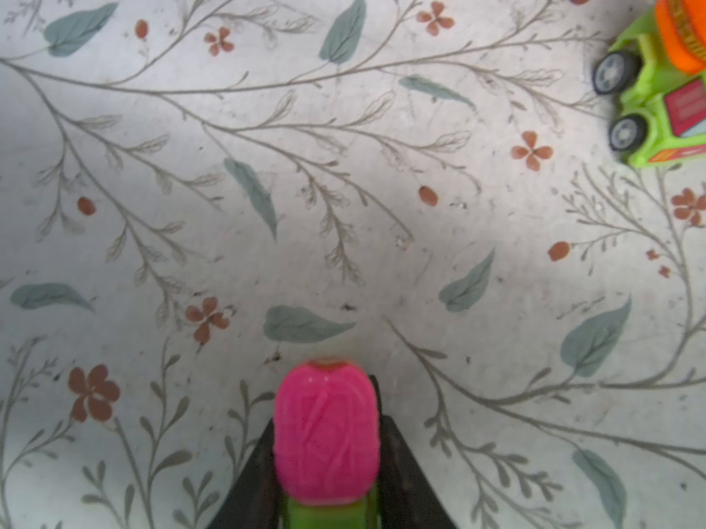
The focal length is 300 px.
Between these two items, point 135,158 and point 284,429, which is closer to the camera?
point 284,429

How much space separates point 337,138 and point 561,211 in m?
0.086

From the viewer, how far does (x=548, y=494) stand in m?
0.102

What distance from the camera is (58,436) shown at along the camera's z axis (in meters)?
0.095

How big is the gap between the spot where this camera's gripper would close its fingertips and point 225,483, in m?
0.039

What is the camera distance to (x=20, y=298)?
0.100 m

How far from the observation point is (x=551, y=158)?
11.7cm

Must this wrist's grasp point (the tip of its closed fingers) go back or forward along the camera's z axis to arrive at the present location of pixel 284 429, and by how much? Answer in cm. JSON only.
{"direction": "back", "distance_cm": 2.1}

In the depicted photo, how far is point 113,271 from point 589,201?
176mm

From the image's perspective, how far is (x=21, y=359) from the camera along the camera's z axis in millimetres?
97

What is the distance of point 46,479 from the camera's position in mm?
93

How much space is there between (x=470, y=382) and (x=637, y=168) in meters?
0.097

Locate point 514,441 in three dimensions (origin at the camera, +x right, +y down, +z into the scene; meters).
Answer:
(0.053, 0.055, 0.104)

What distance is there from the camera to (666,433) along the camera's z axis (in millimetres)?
107

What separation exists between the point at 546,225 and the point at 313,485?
0.109 metres

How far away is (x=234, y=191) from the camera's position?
4.28 inches

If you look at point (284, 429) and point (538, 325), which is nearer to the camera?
point (284, 429)

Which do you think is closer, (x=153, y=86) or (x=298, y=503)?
(x=298, y=503)

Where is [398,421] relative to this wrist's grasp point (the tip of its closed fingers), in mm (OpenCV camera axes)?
(23, -1, 8)

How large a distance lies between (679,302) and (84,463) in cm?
21.1

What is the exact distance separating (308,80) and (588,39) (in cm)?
11.0

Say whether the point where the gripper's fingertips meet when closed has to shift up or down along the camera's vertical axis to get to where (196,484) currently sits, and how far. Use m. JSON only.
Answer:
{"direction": "down", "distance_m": 0.018}

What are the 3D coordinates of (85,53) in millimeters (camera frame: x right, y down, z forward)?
(-109, -80, 112)

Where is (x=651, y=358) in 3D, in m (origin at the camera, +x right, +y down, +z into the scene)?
(0.101, 0.030, 0.110)

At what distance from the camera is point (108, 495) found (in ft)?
0.307
